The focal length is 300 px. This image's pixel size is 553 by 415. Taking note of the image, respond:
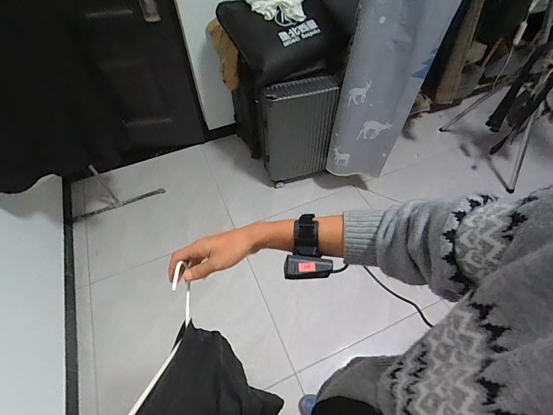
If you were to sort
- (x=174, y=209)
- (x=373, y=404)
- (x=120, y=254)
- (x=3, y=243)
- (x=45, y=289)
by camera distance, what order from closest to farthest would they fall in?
(x=373, y=404), (x=3, y=243), (x=45, y=289), (x=120, y=254), (x=174, y=209)

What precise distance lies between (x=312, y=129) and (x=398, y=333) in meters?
1.100

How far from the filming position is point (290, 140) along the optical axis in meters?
1.680

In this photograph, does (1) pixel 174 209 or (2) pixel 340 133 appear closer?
(2) pixel 340 133

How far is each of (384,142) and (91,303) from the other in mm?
1649

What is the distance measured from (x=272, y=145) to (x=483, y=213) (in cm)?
144.5

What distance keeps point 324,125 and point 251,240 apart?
1325 millimetres

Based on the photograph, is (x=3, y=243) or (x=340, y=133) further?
(x=340, y=133)

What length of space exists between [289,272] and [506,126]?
1.891m

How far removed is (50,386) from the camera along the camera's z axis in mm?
1124

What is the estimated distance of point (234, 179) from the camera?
1.954 m

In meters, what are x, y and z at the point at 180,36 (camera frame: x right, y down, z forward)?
(-0.557, -0.994, 1.734)

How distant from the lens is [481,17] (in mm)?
1283

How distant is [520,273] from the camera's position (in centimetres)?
22.7

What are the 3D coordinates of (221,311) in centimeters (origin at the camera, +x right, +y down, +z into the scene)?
(-25.1, 47.5, 136.1)

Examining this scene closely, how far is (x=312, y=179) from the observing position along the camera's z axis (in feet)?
6.146

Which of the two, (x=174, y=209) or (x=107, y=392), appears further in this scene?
(x=174, y=209)

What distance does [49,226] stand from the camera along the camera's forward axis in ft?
4.796

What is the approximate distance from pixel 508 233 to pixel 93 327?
1613 millimetres

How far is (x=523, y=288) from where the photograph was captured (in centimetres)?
23.1

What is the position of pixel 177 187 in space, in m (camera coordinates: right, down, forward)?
(-0.645, -0.131, 1.945)

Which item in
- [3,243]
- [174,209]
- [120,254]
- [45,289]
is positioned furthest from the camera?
[174,209]

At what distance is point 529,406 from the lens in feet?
0.633
